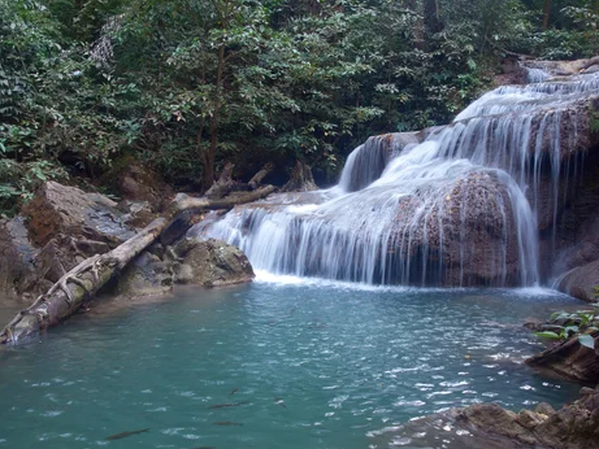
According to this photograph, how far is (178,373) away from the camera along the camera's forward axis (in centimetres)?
485

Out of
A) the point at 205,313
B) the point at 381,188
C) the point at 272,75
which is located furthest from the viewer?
the point at 272,75

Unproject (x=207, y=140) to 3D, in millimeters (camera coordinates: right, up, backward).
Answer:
(-2584, 2352, -16016)

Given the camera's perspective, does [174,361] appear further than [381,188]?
No

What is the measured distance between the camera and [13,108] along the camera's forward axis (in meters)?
12.5

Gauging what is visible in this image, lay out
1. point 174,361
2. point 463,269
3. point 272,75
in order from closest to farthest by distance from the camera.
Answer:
1. point 174,361
2. point 463,269
3. point 272,75

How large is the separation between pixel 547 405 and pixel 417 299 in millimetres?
4756

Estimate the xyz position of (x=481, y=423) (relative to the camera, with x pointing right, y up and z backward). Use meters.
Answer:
(1.15, -1.26, -3.50)

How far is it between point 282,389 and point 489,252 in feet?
20.2

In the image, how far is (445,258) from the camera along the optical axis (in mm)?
9516

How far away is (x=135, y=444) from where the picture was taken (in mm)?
3488

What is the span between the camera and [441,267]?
9.52 m

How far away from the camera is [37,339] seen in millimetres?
5914

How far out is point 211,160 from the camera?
47.3 feet

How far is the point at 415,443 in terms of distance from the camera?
340 cm

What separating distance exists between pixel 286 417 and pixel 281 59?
11948mm

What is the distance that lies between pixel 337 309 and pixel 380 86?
33.1ft

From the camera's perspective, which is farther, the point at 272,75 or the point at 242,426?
the point at 272,75

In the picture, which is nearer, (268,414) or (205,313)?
(268,414)

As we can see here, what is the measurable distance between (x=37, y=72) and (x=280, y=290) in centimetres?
861

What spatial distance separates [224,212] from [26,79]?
17.0 ft

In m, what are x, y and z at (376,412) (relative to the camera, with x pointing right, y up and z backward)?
(0.54, -1.33, -3.94)

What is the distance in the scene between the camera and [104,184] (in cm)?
1449
